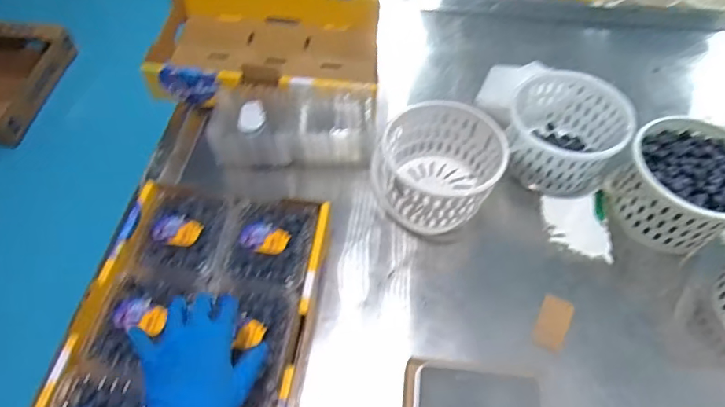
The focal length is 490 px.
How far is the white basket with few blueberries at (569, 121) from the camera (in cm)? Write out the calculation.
Opposite edges: (505, 130), (635, 130)
Real size ≈ 20.6 cm
Size in the image = 635 − 505 = 130 px
Depth = focal length × real size / size in the image = 490 × 20.6 / 130 = 77.6 cm
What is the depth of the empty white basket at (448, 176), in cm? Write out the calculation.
Opposite edges: (370, 167), (507, 167)
Real size ≈ 20.6 cm
Size in the image = 507 − 370 = 137 px
Depth = focal length × real size / size in the image = 490 × 20.6 / 137 = 73.7 cm
